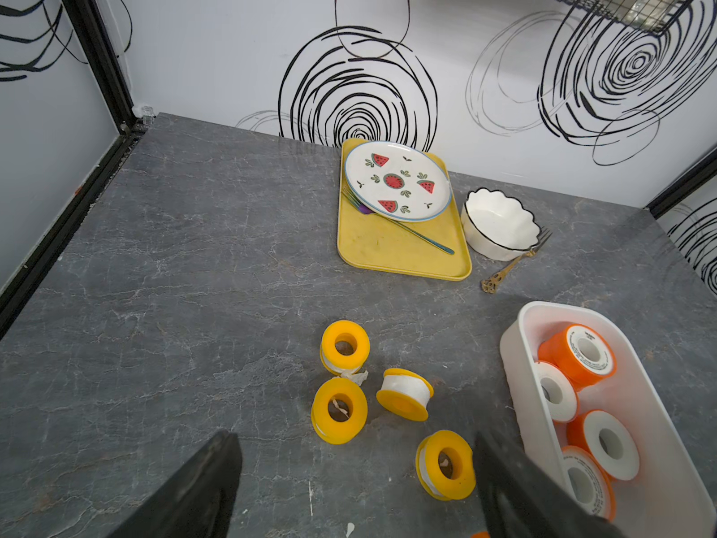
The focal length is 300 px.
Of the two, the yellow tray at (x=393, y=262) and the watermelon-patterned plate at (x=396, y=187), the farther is the watermelon-patterned plate.
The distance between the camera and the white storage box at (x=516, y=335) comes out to 0.378 m.
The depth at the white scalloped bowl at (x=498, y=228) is 0.561 m.
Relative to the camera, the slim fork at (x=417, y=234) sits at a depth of 0.513 m.
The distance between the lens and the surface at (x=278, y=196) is 0.500 m.
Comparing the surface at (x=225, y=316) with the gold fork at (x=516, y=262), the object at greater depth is the gold fork at (x=516, y=262).
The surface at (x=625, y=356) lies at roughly 0.393 m from the camera.
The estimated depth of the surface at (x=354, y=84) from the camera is 0.556 m.
